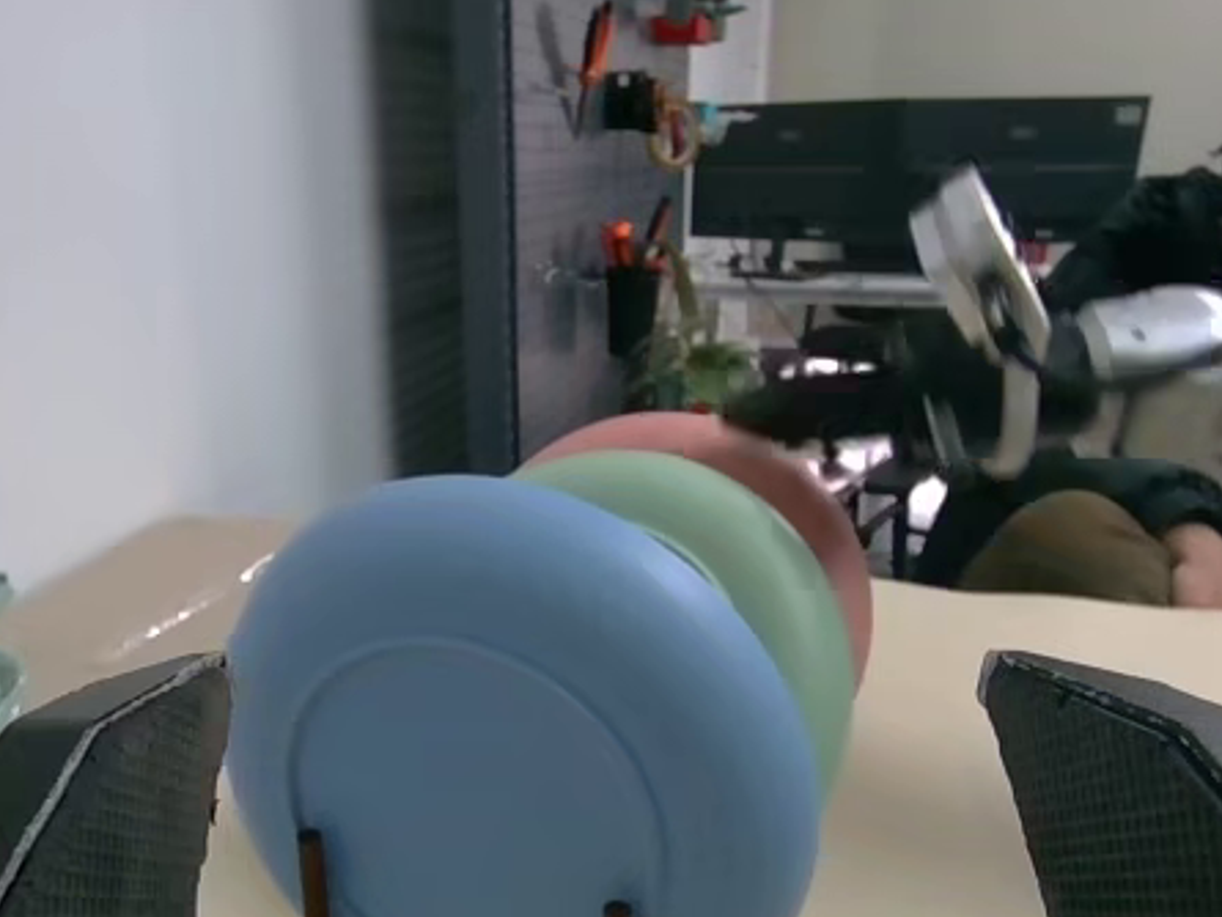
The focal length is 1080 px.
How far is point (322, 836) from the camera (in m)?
0.311
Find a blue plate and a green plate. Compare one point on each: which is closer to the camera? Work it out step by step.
Blue plate: pixel (528, 726), depth ≈ 27.6 cm
Green plate: pixel (687, 506), depth ≈ 33.9 cm
Compare the depths: 27.6 < 33.9
Closer: blue plate
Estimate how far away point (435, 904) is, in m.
0.307
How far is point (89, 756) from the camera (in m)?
0.073
